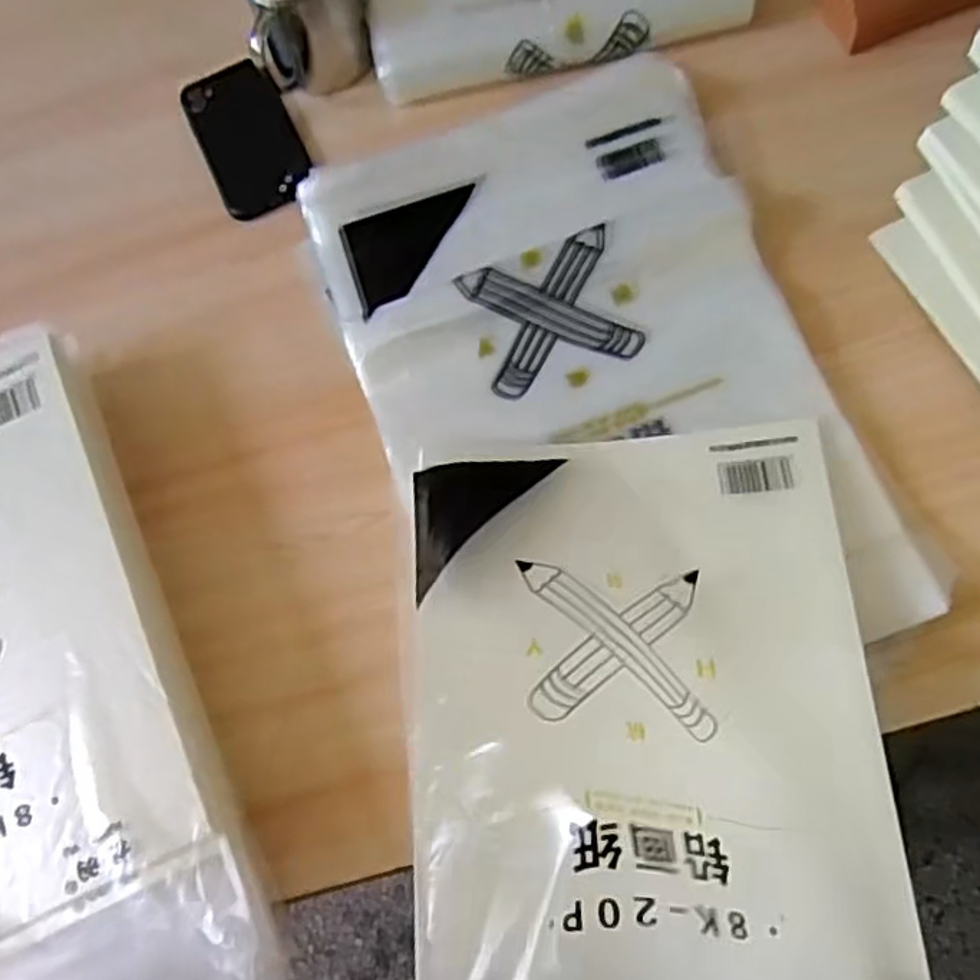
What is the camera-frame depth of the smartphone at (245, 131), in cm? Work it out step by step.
Edge pixels: (218, 71), (280, 209)
True size across the line of sight ≈ 12.5 cm
Size in pixels = √((280 - 218)² + (209 - 71)²) = 151 px
Focal length ≈ 840 px
Depth = focal length · true size / size in pixels = 840 · 12.5 / 151 = 69.5 cm
